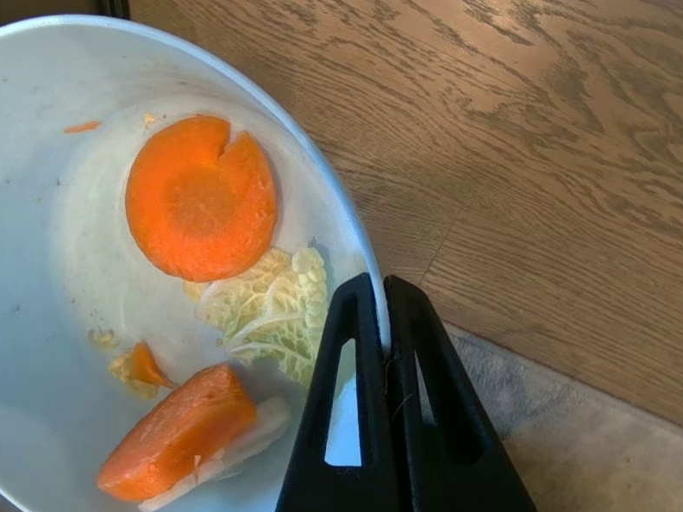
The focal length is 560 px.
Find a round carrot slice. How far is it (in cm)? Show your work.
Location: (201, 196)
Opposite edges: (201, 114), (201, 281)
Apparent size = 281 - 114 = 167 px
Actual size ≈ 4.1 cm
Depth = focal length · actual size / apparent size = 560 · 4.1 / 167 = 13.7 cm
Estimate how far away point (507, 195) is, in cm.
61.5
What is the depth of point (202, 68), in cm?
10.1
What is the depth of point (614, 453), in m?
0.759
